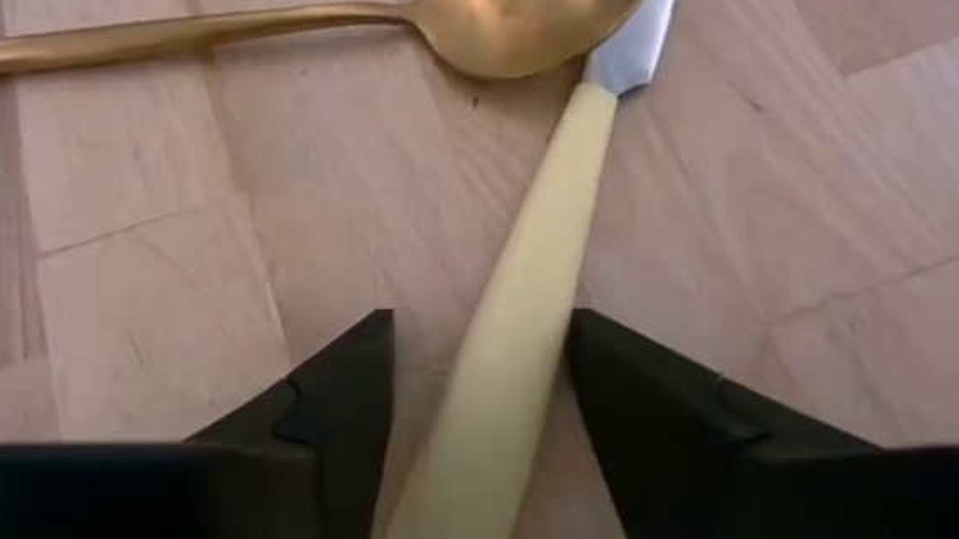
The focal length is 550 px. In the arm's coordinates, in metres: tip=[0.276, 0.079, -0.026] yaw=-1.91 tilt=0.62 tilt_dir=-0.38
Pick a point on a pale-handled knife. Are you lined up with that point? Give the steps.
Pale-handled knife: pixel (535, 252)
Going straight down, the gripper lands at: (481, 330)
Error right in the picture ≈ 0.007 m
Error up in the picture ≈ 0.012 m
Picture right, in the arm's axes = (cos(yaw), sin(yaw)) = (cos(-1.91), sin(-1.91)) = (-0.333, -0.943)
Picture up, in the arm's axes = (-sin(yaw), cos(yaw)) = (0.943, -0.333)
Move = error right × picture right + error up × picture up = 0.007 × (-0.333, -0.943) + 0.012 × (0.943, -0.333) = (0.009, -0.011) m
Target = tip + move = (0.276, 0.079) + (0.009, -0.011) = (0.285, 0.068) m
Distance to move = √(0.009² + (-0.011)²) = 0.014 m
Lined up (within 0.02 m)? 0.014 < 0.02, so yes
